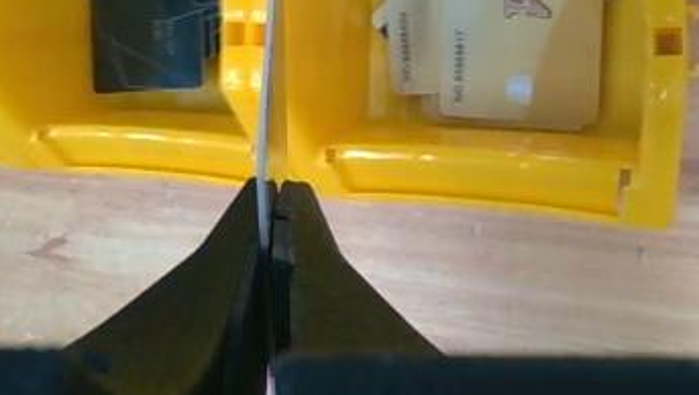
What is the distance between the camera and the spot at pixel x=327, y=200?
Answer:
Close to 34.3 centimetres.
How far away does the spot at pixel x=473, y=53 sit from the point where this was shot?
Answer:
I'd say 30.3 centimetres.
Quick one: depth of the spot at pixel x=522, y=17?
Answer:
It's about 29.6 centimetres away.
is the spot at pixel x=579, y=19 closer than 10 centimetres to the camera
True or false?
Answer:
False
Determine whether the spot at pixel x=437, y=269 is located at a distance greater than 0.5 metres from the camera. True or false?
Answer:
False
